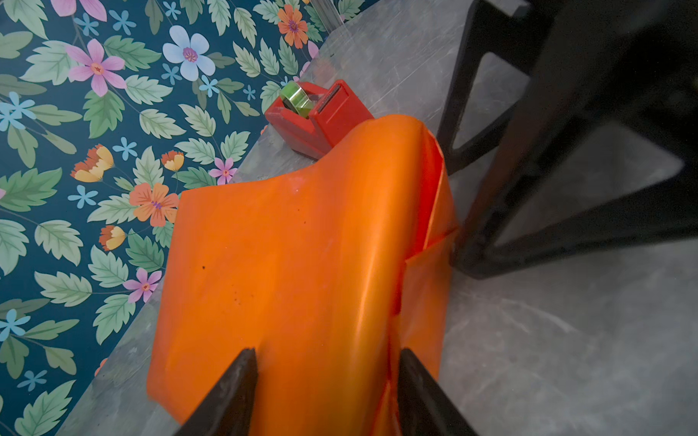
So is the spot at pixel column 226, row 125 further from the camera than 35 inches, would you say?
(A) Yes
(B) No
B
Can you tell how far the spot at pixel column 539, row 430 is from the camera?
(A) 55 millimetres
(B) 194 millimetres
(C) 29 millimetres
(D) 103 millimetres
D
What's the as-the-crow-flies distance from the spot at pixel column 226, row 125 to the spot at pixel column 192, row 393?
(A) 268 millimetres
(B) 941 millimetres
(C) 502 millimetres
C
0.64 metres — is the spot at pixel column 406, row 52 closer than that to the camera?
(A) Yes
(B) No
A
